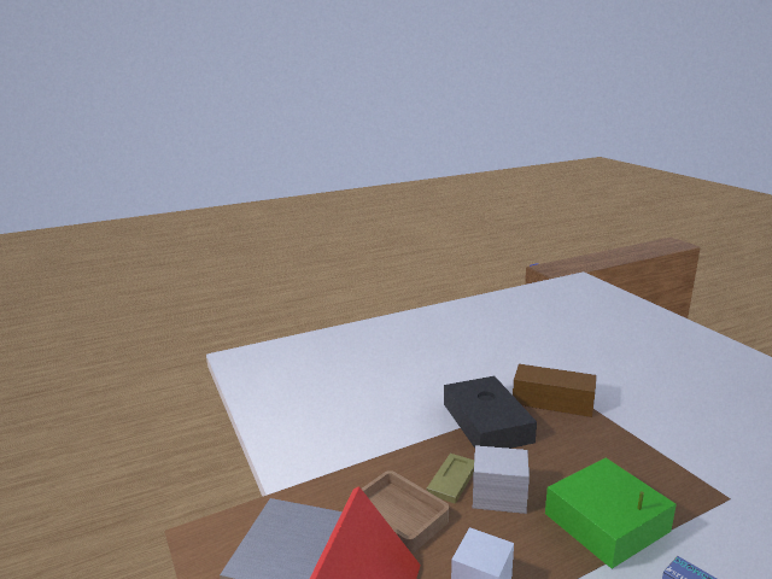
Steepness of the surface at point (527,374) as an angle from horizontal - 1 deg
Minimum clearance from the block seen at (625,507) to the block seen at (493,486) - 2 cm
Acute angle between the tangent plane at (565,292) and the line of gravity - 90 deg
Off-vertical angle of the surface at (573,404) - 0 deg
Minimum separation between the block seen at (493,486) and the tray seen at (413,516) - 4 cm
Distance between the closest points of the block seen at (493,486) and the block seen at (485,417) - 6 cm
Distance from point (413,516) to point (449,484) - 7 cm
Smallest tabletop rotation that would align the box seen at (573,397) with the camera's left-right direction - 20 deg
